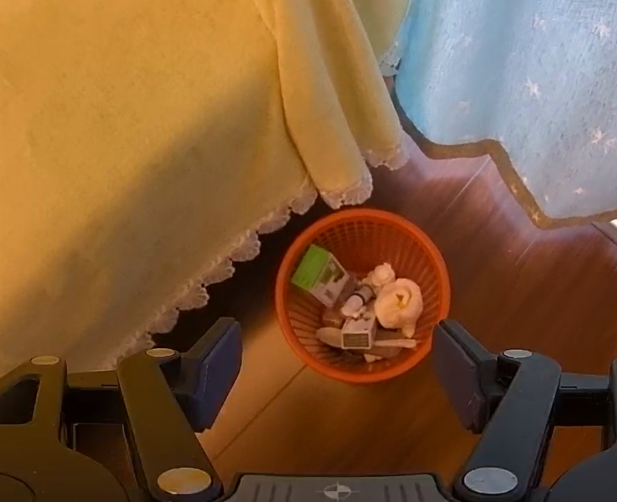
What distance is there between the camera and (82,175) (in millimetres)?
421

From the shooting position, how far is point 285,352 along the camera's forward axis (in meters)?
0.727

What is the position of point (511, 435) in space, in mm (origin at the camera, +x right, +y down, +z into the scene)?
(29, 27, 67)

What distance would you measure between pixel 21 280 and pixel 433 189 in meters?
0.579

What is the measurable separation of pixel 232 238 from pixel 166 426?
1.755 ft

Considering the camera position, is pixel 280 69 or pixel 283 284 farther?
pixel 283 284

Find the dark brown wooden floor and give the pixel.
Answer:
[534,302]

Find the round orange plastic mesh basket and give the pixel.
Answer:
(363,295)

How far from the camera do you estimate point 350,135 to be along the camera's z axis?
0.545 metres

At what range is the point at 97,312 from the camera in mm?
495

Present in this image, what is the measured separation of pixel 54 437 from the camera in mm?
65

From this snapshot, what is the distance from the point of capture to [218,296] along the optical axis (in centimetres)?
73.6

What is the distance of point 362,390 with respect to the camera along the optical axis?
2.304 feet

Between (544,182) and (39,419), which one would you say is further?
(544,182)

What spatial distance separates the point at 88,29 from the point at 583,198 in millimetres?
595

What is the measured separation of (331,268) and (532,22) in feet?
1.173

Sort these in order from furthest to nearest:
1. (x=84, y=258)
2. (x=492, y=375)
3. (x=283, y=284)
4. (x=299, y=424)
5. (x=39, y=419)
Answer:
(x=299, y=424) > (x=283, y=284) > (x=84, y=258) > (x=492, y=375) > (x=39, y=419)

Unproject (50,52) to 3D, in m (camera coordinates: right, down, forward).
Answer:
(-0.268, -0.195, 0.451)

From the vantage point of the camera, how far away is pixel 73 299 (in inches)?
17.94
